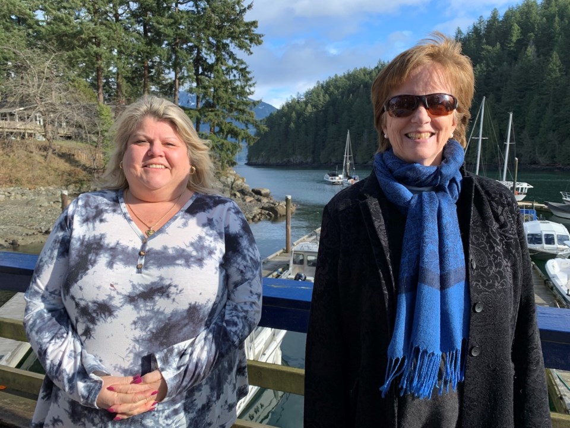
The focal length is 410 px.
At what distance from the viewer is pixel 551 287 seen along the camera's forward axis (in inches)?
470

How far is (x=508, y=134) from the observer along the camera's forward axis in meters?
26.9

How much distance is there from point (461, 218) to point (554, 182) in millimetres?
49583

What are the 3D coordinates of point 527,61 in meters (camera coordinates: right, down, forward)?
(41.82, -26.26, 70.44)

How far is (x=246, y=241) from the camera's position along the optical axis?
1486 mm

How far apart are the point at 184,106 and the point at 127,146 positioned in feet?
77.3

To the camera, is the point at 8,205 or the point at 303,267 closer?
the point at 303,267

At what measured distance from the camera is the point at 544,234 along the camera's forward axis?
16641mm

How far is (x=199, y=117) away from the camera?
23875mm

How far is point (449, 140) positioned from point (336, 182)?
169 feet

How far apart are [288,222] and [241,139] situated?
10.1m

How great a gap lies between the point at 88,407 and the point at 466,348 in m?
1.22

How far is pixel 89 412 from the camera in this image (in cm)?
136

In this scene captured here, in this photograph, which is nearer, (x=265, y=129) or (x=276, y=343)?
(x=276, y=343)

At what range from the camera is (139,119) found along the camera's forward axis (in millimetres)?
1551

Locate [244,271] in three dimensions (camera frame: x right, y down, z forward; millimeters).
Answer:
(-145, 205, 1458)

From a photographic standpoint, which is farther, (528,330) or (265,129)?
(265,129)

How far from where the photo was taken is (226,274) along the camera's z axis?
1.49 metres

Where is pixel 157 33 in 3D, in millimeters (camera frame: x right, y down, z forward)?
(-7161, -10132, 22969)

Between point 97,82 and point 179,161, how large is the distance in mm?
24814

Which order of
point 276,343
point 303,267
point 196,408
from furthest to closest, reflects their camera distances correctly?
point 303,267 → point 276,343 → point 196,408

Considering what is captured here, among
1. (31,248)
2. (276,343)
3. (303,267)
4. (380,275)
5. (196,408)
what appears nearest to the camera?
(380,275)

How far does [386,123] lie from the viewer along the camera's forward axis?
1.38 m
